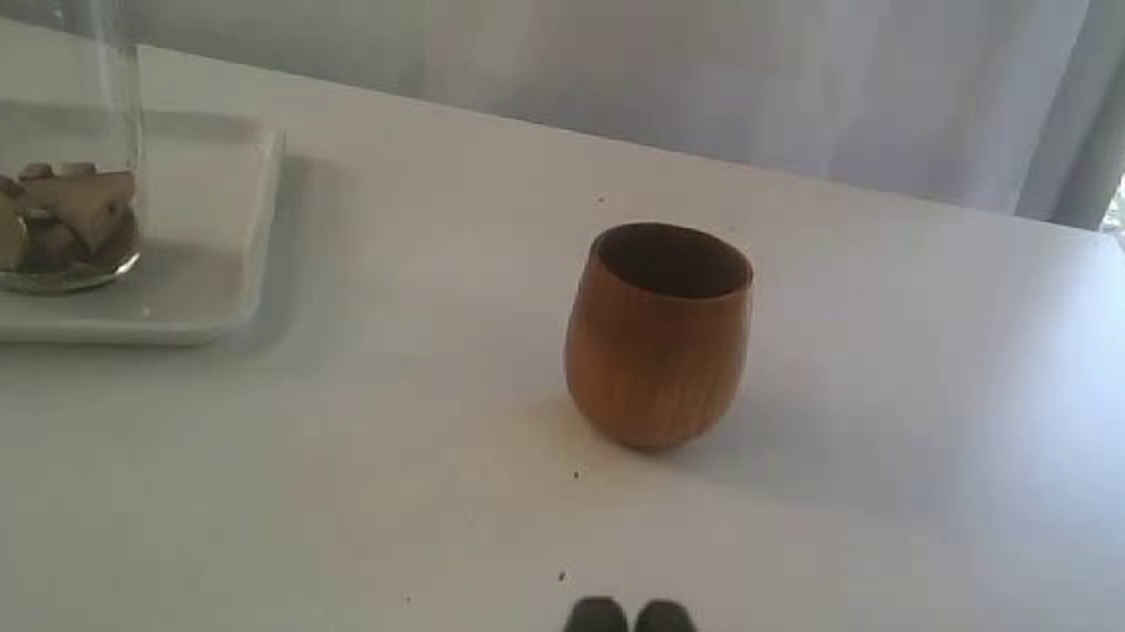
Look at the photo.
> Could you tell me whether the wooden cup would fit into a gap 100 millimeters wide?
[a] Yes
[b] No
a
